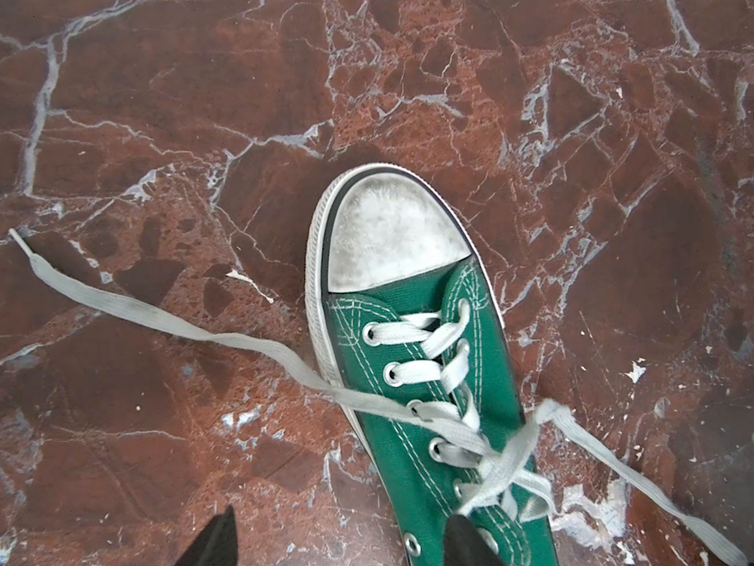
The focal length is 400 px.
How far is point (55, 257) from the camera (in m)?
0.19
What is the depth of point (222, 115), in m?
0.22
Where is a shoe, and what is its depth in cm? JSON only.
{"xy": [402, 309], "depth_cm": 17.4}
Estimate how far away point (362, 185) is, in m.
0.18
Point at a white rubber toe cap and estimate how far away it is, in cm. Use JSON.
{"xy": [394, 238], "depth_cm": 17.5}
